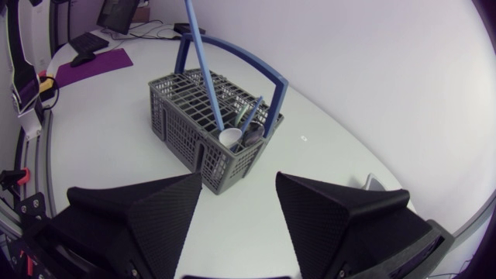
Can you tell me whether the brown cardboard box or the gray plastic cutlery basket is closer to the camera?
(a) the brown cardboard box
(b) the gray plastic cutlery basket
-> b
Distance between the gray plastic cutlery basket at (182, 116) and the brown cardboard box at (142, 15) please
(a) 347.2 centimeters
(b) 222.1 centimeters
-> b
